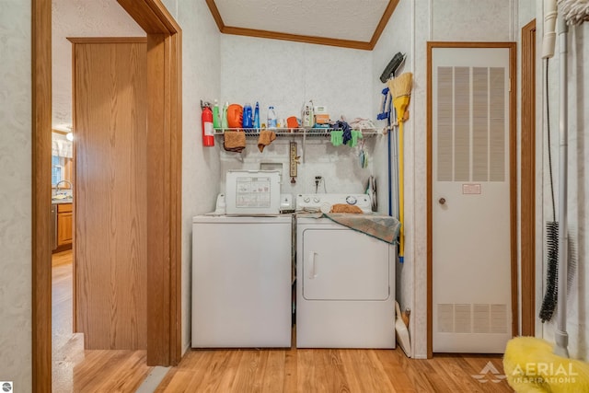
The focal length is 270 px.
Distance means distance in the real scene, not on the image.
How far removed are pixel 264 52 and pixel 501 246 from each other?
262 cm

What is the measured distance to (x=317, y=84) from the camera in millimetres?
2766

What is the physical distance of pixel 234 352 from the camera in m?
1.88

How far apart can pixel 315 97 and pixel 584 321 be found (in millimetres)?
2462

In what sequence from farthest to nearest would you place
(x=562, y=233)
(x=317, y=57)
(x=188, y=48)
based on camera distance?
(x=317, y=57) > (x=188, y=48) > (x=562, y=233)

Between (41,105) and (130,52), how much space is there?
1.42 meters

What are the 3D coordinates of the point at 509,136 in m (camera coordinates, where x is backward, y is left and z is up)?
(-1.79, -1.42, 0.39)

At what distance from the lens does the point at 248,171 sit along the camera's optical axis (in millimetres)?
2008

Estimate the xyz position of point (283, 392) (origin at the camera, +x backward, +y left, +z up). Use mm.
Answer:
(-1501, 59, -1085)

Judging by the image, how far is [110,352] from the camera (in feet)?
6.15

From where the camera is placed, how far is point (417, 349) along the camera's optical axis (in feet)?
5.94

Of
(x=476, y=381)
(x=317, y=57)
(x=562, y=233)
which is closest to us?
(x=562, y=233)

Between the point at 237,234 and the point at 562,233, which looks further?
the point at 237,234

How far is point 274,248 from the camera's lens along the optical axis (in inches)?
74.9

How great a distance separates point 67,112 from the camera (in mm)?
4922

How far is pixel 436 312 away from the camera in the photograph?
1827 millimetres

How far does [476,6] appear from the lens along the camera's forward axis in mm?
1802

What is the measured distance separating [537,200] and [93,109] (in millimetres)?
2735

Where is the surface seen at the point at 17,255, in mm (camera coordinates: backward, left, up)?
(-761, 779, -165)

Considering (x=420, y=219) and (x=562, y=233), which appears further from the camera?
(x=420, y=219)

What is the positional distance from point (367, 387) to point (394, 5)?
2665mm

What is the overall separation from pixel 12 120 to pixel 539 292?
201 centimetres
